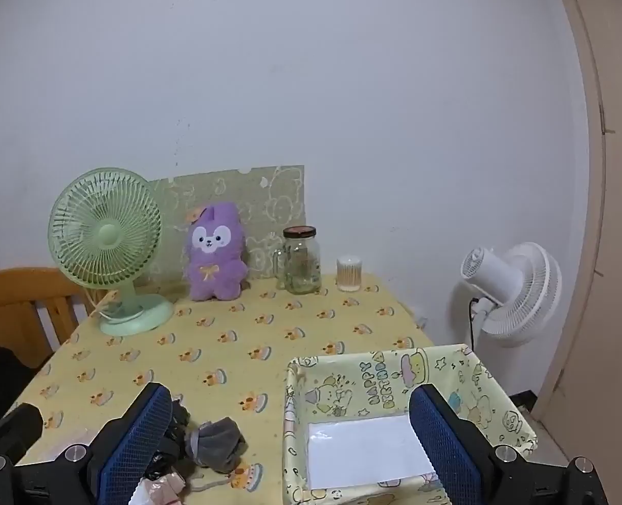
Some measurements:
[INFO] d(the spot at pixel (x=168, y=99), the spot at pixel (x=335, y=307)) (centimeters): 62
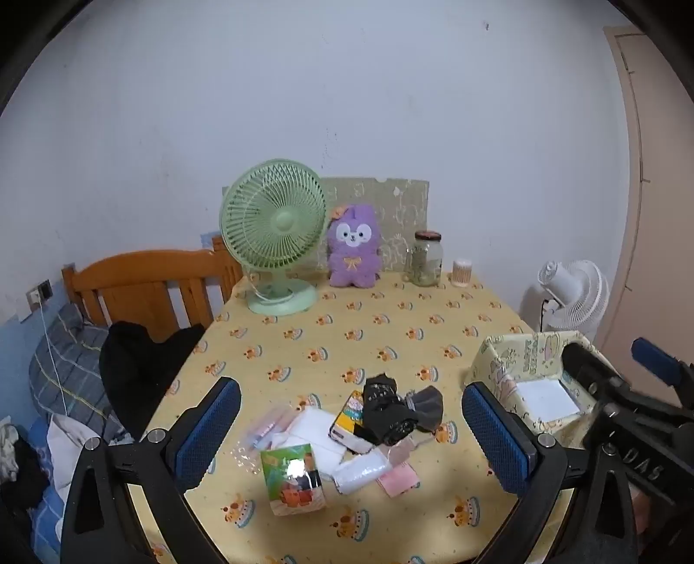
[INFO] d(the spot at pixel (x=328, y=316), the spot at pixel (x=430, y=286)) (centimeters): 31
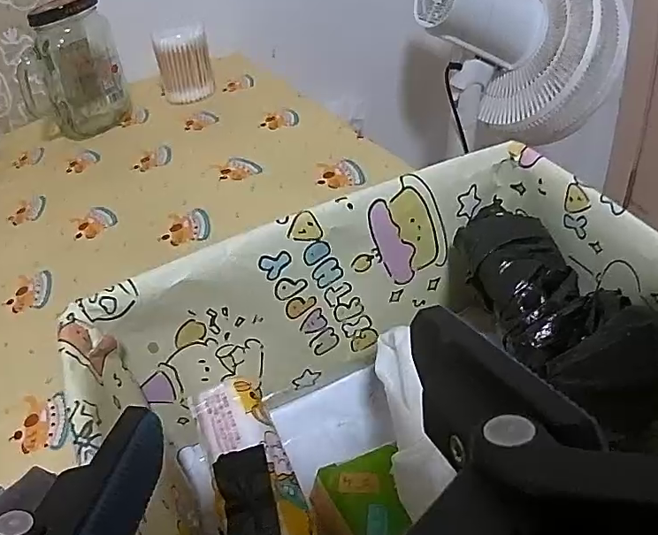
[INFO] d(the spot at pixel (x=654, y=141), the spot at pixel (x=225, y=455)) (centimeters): 121
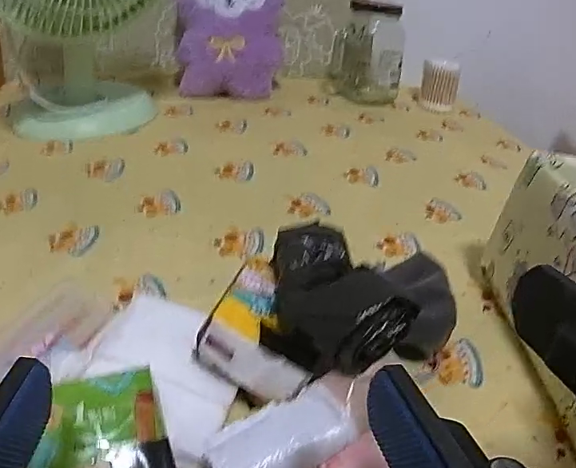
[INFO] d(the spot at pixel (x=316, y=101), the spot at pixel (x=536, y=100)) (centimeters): 49
